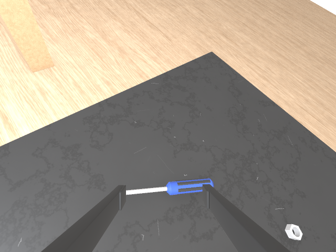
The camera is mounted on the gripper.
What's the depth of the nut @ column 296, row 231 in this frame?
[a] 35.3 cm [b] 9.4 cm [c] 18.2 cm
[c] 18.2 cm

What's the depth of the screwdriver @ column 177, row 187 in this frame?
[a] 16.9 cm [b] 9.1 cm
[a] 16.9 cm

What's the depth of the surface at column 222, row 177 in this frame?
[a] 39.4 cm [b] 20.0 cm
[b] 20.0 cm

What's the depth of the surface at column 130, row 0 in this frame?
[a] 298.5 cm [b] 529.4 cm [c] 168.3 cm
[c] 168.3 cm

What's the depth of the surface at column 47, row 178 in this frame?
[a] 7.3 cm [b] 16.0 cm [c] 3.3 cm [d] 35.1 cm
[b] 16.0 cm

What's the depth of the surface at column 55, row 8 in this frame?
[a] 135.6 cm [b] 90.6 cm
[a] 135.6 cm

